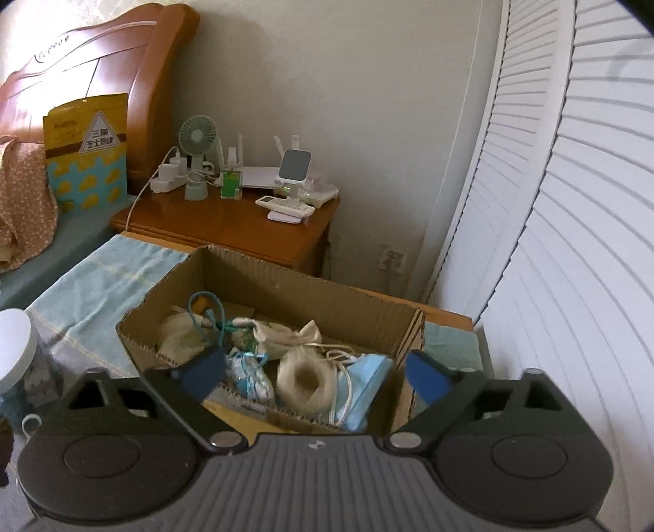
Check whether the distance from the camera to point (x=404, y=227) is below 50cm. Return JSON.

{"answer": false}

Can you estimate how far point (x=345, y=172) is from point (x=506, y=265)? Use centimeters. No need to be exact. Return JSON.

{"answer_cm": 59}

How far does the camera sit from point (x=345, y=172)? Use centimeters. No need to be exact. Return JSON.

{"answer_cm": 83}

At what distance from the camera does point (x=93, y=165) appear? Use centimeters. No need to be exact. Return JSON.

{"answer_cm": 61}

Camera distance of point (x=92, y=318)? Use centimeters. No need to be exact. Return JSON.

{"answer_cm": 28}

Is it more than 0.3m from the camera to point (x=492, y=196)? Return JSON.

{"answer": true}

